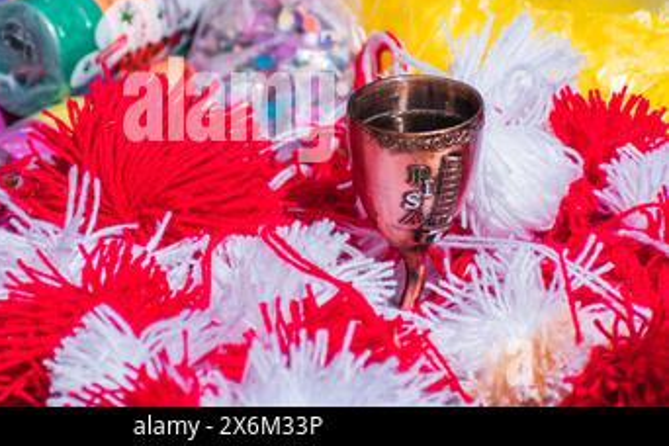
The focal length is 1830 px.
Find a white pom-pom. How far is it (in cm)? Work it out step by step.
Location: (323, 380)
Edges: (216, 378), (456, 400)
Size in pixels = sqrt((456 - 216)^2 + (400 - 378)^2) = 241 px
Actual size ≈ 7.9 cm
Distance = focal length * actual size / size in pixels = 1830 * 7.9 / 241 = 60.0 cm
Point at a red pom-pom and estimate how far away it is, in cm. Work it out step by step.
Location: (153, 167)
Edges: (6, 167), (280, 196)
Size in pixels = sqrt((280 - 6)^2 + (196 - 167)^2) = 276 px
Actual size ≈ 10.2 cm
Distance = focal length * actual size / size in pixels = 1830 * 10.2 / 276 = 67.6 cm
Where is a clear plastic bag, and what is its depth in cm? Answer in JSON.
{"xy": [288, 18], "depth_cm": 86.6}
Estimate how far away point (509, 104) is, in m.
0.687
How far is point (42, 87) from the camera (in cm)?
83.6
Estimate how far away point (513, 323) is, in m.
0.624
